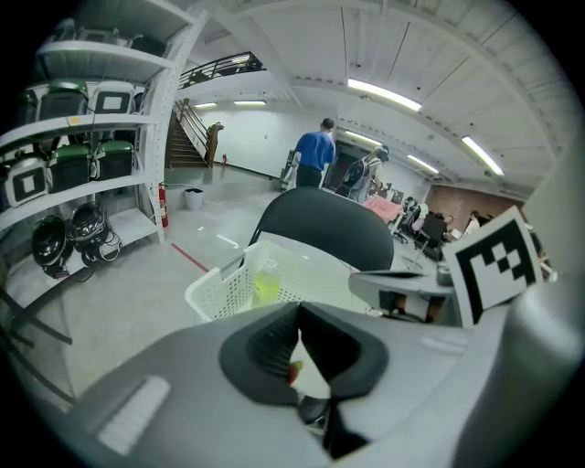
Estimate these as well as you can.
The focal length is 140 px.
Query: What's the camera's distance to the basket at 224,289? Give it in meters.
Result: The basket at 224,289 sits 0.270 m from the camera.
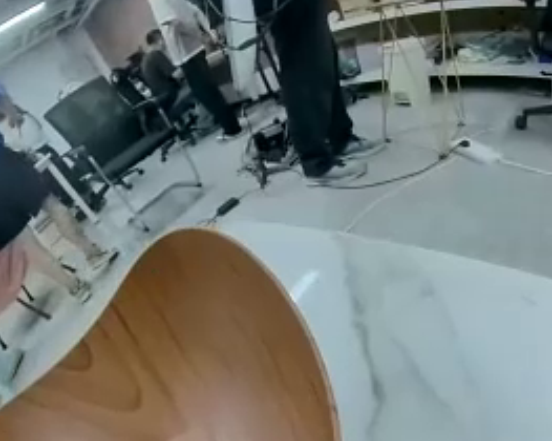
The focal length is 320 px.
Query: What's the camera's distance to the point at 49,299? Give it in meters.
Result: The point at 49,299 sits 2.042 m from the camera.
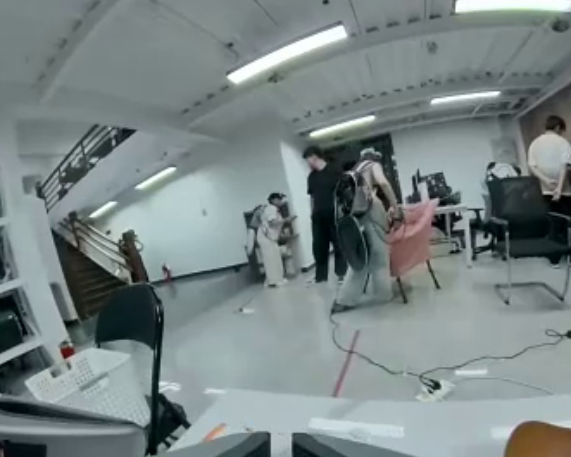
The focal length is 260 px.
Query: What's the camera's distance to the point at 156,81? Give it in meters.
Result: The point at 156,81 sits 2.862 m from the camera.
